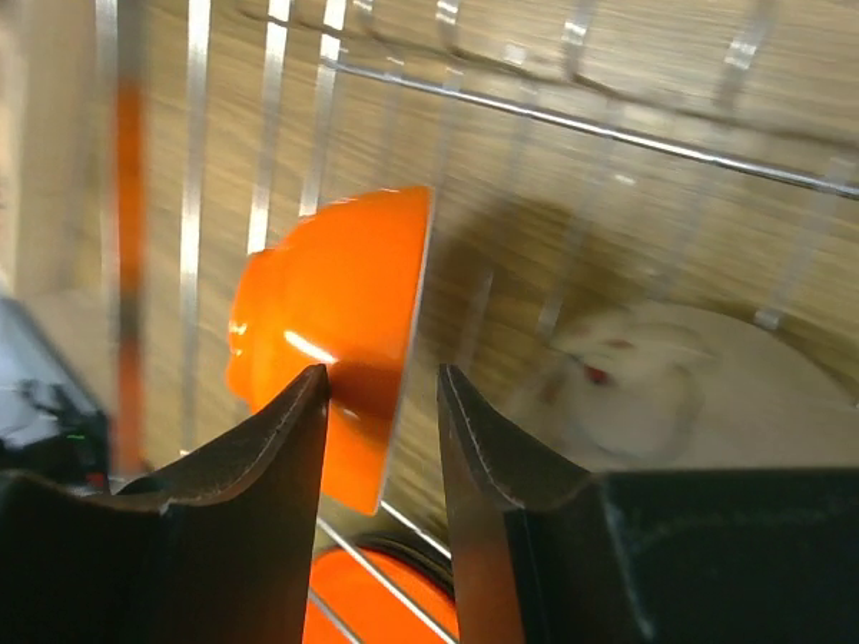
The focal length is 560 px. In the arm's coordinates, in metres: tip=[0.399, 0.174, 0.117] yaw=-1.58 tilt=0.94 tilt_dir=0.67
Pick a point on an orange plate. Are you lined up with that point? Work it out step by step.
Orange plate: pixel (361, 601)
Going straight down, the gripper lands at: (381, 377)
Error right in the picture ≈ -0.095 m
Error up in the picture ≈ -0.168 m
Picture right, in the arm's axes = (cos(yaw), sin(yaw)) = (cos(-1.58), sin(-1.58)) = (-0.009, -1.000)
Picture up, in the arm's axes = (-sin(yaw), cos(yaw)) = (1.000, -0.009)
Move = error right × picture right + error up × picture up = -0.095 × (-0.009, -1.000) + (-0.168) × (1.000, -0.009) = (-0.167, 0.097) m
New position = tip + move = (0.399, 0.174) + (-0.167, 0.097) = (0.232, 0.271) m
Length of the move = √((-0.167)² + 0.097²) = 0.193 m
Lined up (within 0.02 m)? 0.193 ≥ 0.02, so no
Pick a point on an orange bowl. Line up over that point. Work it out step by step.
Orange bowl: pixel (329, 296)
Going straight down, the gripper lands at: (381, 377)
Error right in the picture ≈ -0.019 m
Error up in the picture ≈ 0.020 m
Picture right, in the arm's axes = (cos(yaw), sin(yaw)) = (cos(-1.58), sin(-1.58)) = (-0.009, -1.000)
Picture up, in the arm's axes = (-sin(yaw), cos(yaw)) = (1.000, -0.009)
Move = error right × picture right + error up × picture up = -0.019 × (-0.009, -1.000) + 0.020 × (1.000, -0.009) = (0.020, 0.019) m
New position = tip + move = (0.399, 0.174) + (0.020, 0.019) = (0.419, 0.193) m
Length of the move = √(0.020² + 0.019²) = 0.028 m
Lined up before the move (within 0.02 m)? 0.028 ≥ 0.02, so no
